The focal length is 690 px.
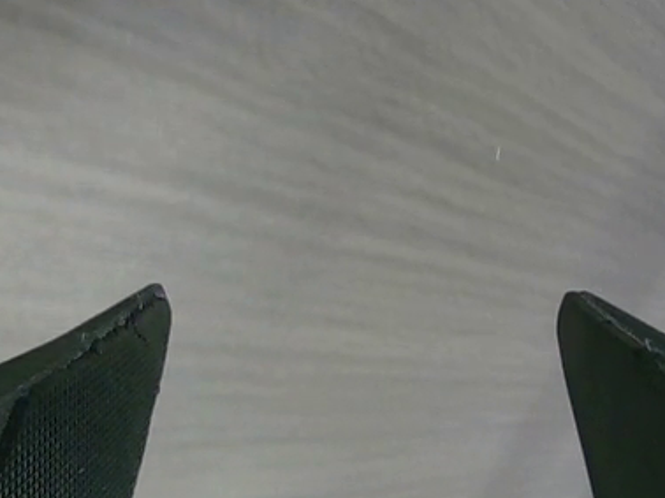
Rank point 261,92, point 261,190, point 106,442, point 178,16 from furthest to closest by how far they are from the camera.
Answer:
point 261,190
point 261,92
point 178,16
point 106,442

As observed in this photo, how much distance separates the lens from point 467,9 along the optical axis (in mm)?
264

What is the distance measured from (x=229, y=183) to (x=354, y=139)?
0.172ft

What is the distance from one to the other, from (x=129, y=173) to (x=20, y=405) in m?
0.145

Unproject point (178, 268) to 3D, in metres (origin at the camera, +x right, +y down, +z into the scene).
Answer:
(-0.055, 0.007, 0.255)

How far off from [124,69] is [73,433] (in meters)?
0.134

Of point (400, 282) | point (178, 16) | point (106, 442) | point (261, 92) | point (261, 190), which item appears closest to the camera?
point (106, 442)

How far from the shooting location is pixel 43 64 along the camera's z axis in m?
0.197

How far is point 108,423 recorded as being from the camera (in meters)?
0.119

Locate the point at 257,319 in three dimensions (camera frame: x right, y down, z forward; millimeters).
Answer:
(-30, 28, 287)

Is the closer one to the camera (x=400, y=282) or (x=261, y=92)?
(x=261, y=92)

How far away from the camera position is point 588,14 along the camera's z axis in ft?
0.986

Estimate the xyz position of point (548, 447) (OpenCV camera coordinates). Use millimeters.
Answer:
(158, 145, 500)

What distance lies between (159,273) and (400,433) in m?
0.191

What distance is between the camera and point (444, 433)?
1.345 ft

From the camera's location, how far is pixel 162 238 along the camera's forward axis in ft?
0.804

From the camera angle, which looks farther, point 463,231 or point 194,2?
point 463,231

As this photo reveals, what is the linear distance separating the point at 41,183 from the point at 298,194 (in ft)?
0.300

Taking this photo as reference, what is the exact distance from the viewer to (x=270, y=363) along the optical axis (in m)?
0.303

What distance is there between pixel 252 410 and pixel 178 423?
34 mm

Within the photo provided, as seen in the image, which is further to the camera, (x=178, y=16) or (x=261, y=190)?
(x=261, y=190)

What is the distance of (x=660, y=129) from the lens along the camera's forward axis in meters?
0.376

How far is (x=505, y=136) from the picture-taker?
0.312m
